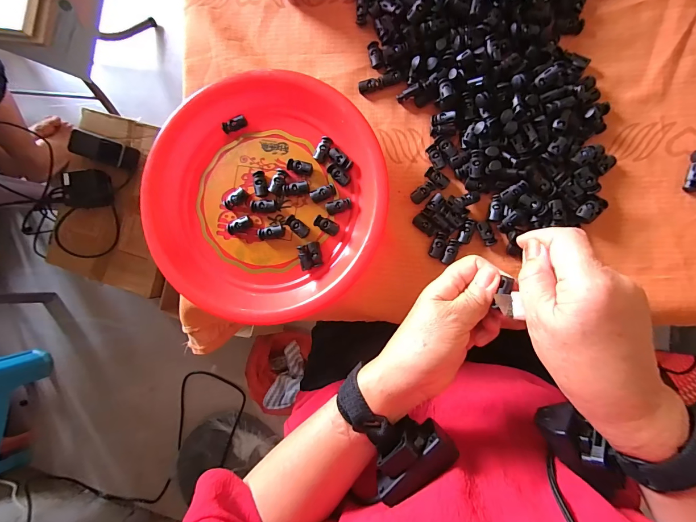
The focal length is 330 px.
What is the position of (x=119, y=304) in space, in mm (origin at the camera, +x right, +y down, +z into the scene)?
(-708, 135, 1016)

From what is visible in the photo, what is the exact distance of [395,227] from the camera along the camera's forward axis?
35.7 cm

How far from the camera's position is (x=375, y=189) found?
0.333 meters

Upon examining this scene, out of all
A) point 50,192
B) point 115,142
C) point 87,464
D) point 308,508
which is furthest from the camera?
point 87,464

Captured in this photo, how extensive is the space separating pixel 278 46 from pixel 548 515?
50.8 centimetres

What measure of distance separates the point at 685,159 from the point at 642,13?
15.5cm

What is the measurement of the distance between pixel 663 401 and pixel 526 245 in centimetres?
12.9

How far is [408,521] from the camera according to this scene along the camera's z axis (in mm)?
211

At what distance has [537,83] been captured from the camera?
0.324 m

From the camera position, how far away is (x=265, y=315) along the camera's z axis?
0.336 meters

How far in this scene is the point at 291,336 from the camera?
833mm

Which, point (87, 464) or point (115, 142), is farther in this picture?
point (87, 464)

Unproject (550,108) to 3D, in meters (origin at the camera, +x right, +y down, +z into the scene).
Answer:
(0.197, -0.149, 0.321)

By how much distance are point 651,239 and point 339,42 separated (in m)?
0.390

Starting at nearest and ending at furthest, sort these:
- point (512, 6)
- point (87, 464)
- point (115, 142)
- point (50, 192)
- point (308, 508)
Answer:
point (308, 508), point (512, 6), point (115, 142), point (50, 192), point (87, 464)

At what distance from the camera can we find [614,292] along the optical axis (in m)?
0.205

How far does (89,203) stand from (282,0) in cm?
65.2

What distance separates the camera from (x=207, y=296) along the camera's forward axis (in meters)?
0.345

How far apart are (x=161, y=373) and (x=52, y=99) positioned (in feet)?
3.016

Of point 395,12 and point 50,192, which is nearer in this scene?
point 395,12

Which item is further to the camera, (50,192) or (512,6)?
(50,192)

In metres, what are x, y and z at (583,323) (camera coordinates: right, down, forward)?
(0.148, 0.039, 0.207)

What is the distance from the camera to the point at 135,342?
40.85 inches
